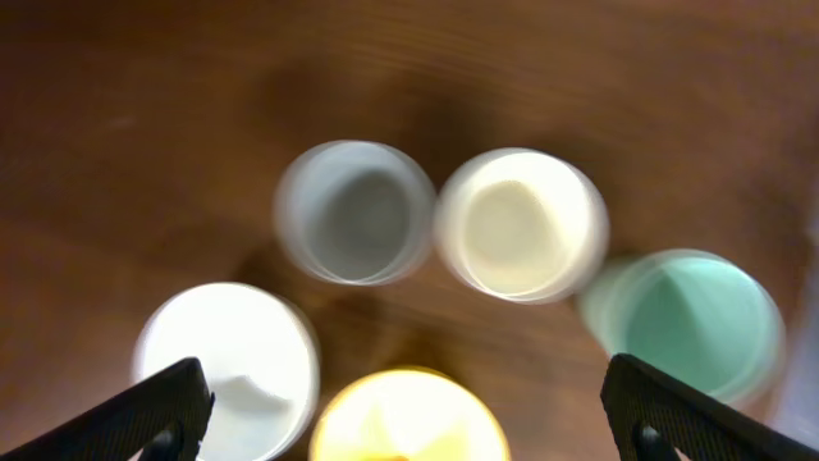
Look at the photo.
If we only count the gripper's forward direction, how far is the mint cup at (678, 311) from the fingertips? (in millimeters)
149
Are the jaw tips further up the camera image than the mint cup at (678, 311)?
no
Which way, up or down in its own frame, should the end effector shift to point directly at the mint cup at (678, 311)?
down
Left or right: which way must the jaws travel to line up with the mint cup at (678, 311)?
right
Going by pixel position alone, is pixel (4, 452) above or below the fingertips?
below
